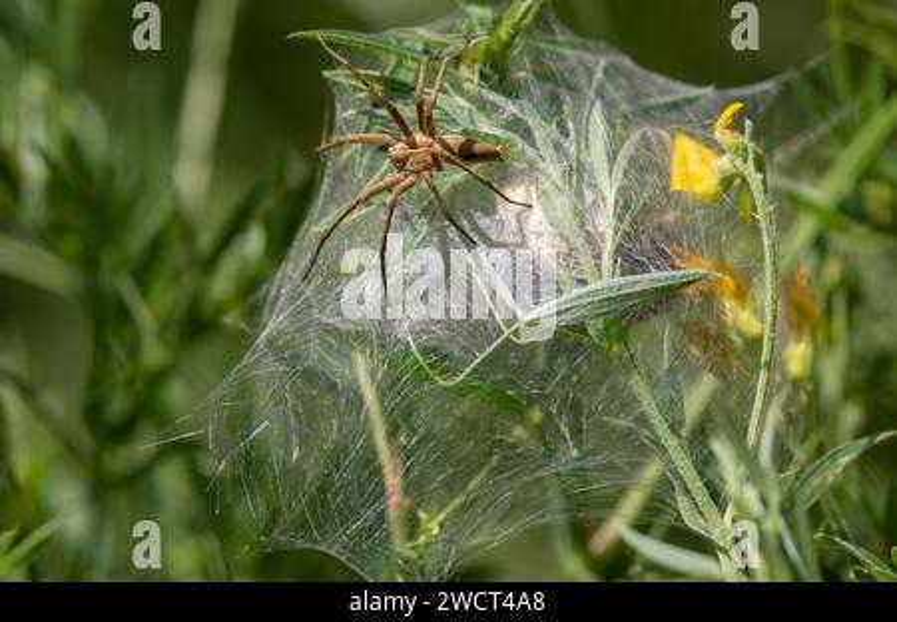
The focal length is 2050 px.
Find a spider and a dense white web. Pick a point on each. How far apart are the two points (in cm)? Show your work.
Spider: pixel (411, 156), depth: about 37.3 cm
Dense white web: pixel (465, 383), depth: about 37.1 cm
Offset in the image plane: about 4.2 cm
Depth offset = 37.3 - 37.1 = 0.2 cm
Straight-line distance = sqrt(offset in the image plane^2 + depth offset^2) = sqrt(4.2^2 + 0.2^2) = 4.2 cm
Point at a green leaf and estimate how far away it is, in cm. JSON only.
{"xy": [614, 296], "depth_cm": 34.5}
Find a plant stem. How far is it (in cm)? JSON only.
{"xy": [768, 298], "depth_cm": 34.5}
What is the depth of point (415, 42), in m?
0.39
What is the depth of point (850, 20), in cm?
48.8
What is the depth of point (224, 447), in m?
0.40
